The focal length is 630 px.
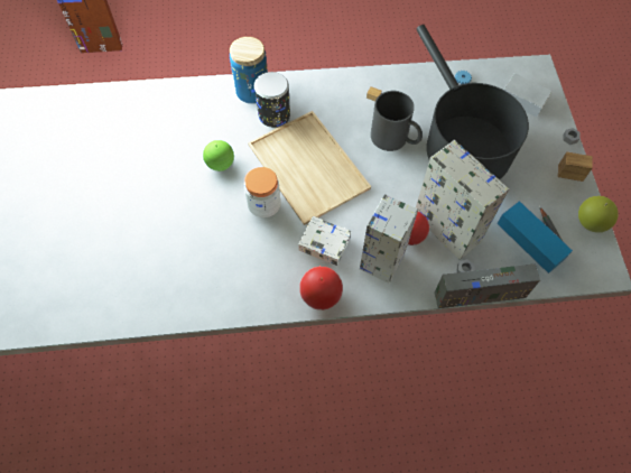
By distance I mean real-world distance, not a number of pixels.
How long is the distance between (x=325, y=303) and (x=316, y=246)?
13.6 centimetres

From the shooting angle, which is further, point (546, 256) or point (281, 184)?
point (281, 184)

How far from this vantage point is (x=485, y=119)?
1447 millimetres

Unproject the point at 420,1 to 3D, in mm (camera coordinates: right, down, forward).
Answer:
(445, -993, 2651)

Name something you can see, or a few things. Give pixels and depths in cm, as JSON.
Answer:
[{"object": "tray", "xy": [309, 167], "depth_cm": 139.1}, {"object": "block", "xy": [575, 166], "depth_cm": 134.2}, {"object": "box", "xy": [460, 198], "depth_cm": 115.2}]

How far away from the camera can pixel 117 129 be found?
1.436m

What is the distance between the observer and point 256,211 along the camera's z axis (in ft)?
4.298

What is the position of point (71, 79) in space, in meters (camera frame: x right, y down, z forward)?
(-0.935, -0.604, 2.440)

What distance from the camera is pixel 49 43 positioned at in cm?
252.1

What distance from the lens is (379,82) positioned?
1507mm

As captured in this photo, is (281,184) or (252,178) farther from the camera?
(281,184)

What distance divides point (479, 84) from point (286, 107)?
424mm

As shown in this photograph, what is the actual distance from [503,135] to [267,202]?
0.575 metres

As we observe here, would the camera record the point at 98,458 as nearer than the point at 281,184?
No

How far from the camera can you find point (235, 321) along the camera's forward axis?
1.232m

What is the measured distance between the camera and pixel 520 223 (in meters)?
1.288

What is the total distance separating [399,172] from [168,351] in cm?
98.4

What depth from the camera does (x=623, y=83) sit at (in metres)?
2.460
